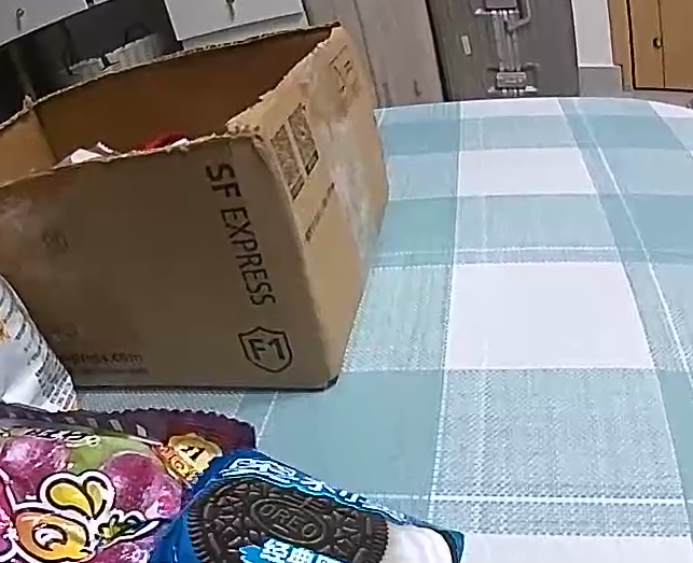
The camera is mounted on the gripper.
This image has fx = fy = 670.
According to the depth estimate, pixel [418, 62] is 185 centimeters from the camera.
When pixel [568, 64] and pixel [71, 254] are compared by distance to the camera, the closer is pixel [71, 254].
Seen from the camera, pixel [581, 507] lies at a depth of 19 centimeters.
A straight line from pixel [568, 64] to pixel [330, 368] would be 177 centimeters long.
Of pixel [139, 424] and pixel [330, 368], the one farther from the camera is pixel [330, 368].
